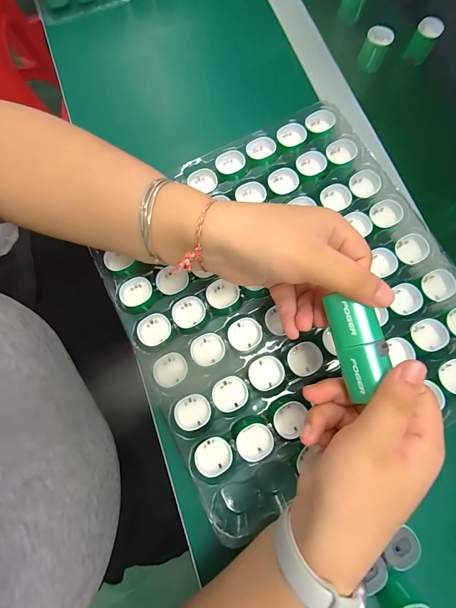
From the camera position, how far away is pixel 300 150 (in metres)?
0.323

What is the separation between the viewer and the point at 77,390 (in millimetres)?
235

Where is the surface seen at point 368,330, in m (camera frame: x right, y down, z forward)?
(0.087, 0.016, 0.192)

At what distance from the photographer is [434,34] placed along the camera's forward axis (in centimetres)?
36.9

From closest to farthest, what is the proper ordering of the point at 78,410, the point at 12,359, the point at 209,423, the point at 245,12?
the point at 12,359 < the point at 78,410 < the point at 209,423 < the point at 245,12

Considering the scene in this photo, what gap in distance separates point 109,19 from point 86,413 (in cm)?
50.2

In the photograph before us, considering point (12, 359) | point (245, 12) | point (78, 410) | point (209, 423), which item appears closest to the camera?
point (12, 359)

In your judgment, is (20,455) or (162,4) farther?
(162,4)

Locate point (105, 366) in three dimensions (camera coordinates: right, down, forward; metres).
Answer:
(-0.226, 0.116, 0.574)

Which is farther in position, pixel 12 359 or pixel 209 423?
pixel 209 423

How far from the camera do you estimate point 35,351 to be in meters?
0.220

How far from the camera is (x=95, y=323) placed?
56.7cm

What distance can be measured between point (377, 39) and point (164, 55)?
265 millimetres

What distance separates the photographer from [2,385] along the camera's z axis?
0.191m

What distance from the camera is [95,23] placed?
0.416 metres

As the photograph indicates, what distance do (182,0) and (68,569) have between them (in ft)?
1.988

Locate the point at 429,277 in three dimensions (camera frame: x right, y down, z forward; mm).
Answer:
(190, -25, 291)

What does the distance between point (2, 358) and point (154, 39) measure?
440 millimetres

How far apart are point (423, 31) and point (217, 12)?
256mm

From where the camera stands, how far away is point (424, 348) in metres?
0.271

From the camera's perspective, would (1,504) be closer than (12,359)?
Yes

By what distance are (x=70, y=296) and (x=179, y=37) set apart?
0.421 m

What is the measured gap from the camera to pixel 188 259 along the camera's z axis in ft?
0.668
